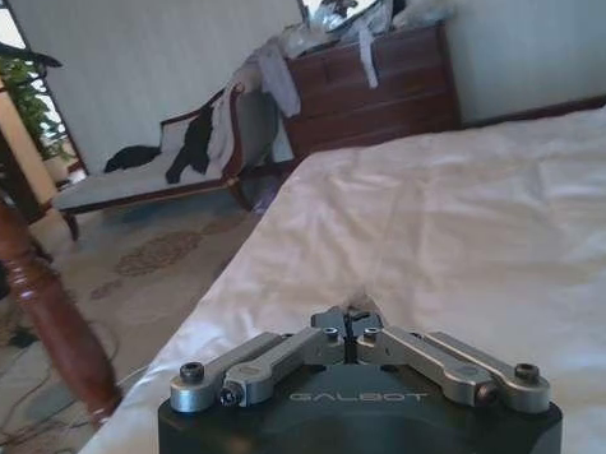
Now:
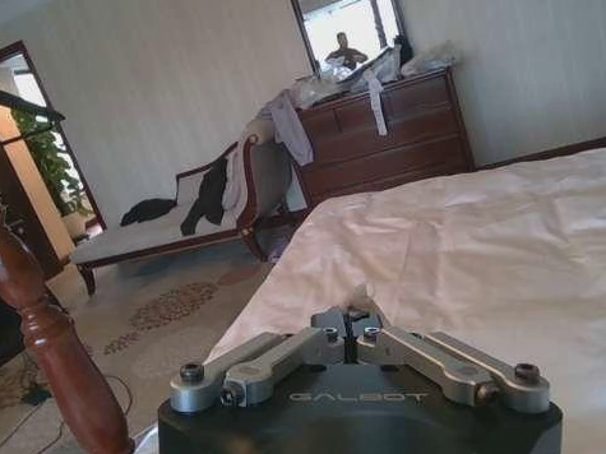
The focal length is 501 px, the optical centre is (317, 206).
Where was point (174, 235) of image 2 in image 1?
[158, 183]
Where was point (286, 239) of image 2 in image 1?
[272, 190]
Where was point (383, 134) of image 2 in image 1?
[372, 87]
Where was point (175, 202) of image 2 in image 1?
[159, 149]
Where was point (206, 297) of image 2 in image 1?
[190, 246]
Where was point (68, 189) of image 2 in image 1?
[48, 132]
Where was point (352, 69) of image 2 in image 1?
[343, 17]
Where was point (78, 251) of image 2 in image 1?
[60, 197]
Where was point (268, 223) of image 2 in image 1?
[254, 173]
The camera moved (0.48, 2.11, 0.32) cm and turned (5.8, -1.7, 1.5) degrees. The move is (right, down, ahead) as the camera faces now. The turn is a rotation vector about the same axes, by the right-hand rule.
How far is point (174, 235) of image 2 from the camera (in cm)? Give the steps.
Match in image 1: (158, 183)
Lens distortion: small
Without the rotation = (158, 183) rotated by (-5.8, 1.7, -1.5) degrees = (174, 238)
Disparity in y = 238 - 235 = 3 px, too small to triangulate
Estimated depth ~ 357.9 cm
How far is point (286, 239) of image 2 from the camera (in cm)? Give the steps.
Match in image 1: (272, 190)
Lens distortion: small
Without the rotation = (272, 190) rotated by (-5.8, 1.7, -1.5) degrees = (287, 242)
Disparity in y = 242 - 239 = 3 px, too small to triangulate
Estimated depth ~ 359.4 cm
